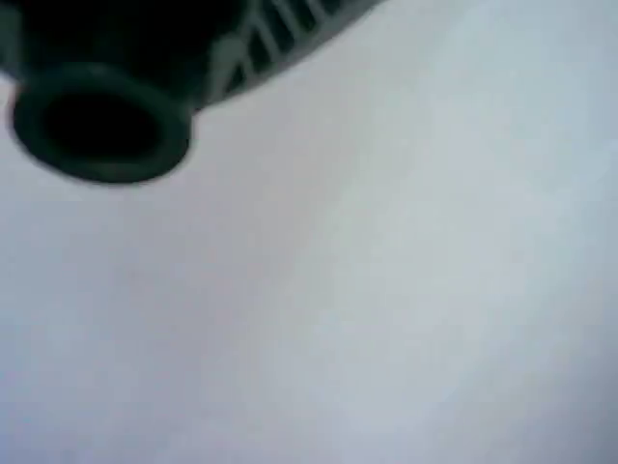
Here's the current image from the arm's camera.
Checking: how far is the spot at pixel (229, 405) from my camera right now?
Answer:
229 millimeters
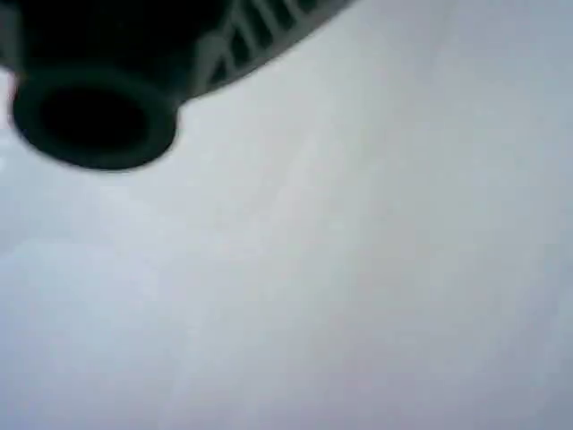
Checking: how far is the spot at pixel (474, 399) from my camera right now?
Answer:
270 millimeters
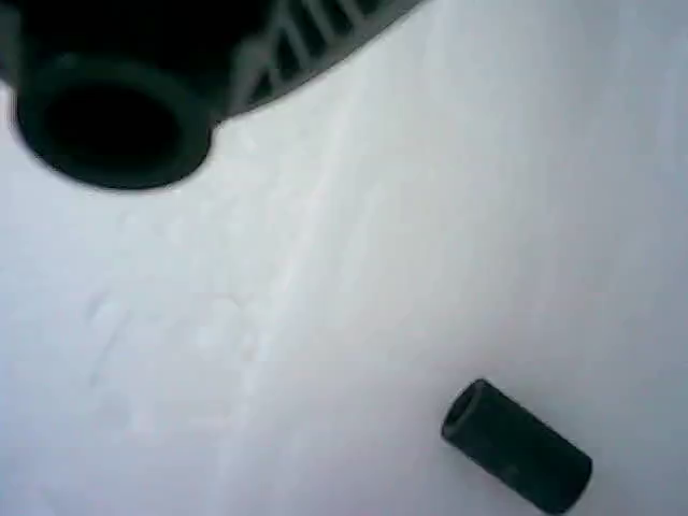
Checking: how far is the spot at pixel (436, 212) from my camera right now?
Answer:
219 millimeters
